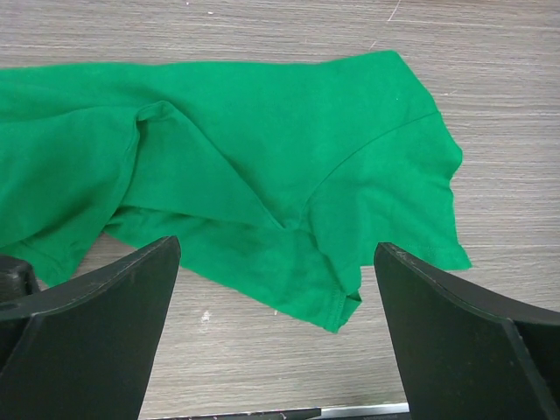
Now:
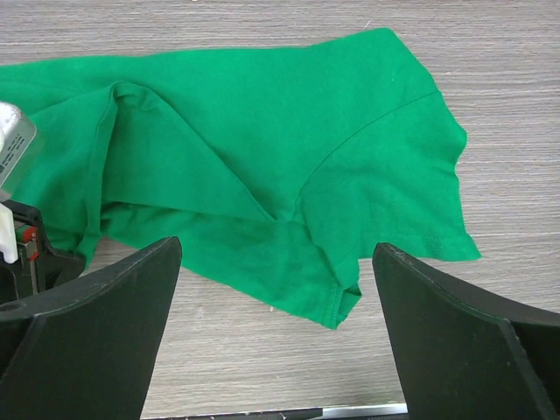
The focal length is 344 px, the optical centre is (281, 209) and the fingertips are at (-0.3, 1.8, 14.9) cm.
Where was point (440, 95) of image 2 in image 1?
[440, 116]
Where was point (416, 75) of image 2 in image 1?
[419, 96]
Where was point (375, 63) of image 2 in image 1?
[381, 83]
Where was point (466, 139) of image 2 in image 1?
[462, 157]
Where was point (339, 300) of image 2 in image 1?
[341, 305]
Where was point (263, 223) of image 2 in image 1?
[272, 231]
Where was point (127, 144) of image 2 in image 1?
[142, 150]
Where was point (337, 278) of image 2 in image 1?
[340, 284]
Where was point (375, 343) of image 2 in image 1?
[372, 346]
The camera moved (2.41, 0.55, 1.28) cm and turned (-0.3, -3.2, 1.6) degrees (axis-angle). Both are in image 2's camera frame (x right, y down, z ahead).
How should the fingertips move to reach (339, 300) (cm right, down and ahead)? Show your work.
Match in image 1: (341, 305)
Lens distortion: small
Corrected for the turn = (341, 305) rotated by (0.3, 3.2, -1.6) degrees = (364, 302)
Disparity in x = 364 - 339 = 25 px
Pixels from centre = 364 - 281 = 83 px
Depth = (focal length · move right - pixels from centre · move ahead) / disparity = (344 · 2.41 - 83 · 1.28) / 25 = (829.04 - 106.24) / 25 = 722.8 / 25 = 28.9 cm
Right of the camera = (x - centre x) · depth / focal length = (339 - 281) · 28.9 / 344 = 4.9 cm
Down from the camera = (y - centre y) · depth / focal length = (300 - 209) · 28.9 / 344 = 7.6 cm
Offset = (right, down, depth) - fingertips = (4.9, 7.6, 28.9) - (-0.3, 1.8, 14.9) = (5.2, 5.8, 14.0) cm
Between the fingers? no
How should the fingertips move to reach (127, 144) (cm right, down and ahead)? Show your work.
Match in image 1: (142, 150)
Lens distortion: small
Corrected for the turn = (142, 150) rotated by (0.3, 3.2, -1.6) degrees = (162, 153)
Disparity in x = 162 - 127 = 35 px
Pixels from centre = 162 - 281 = -119 px
Depth = (focal length · move right - pixels from centre · move ahead) / disparity = (344 · 2.41 - (-119) · 1.28) / 35 = (829.04 - (-152.32)) / 35 = 981.36 / 35 = 28.0 cm
Right of the camera ≈ -12.7 cm
Down from the camera ≈ -5.3 cm
Offset = (right, down, depth) - fingertips = (-12.7, -5.3, 28.0) - (-0.3, 1.8, 14.9) = (-12.4, -7.1, 13.1) cm
Between the fingers? no
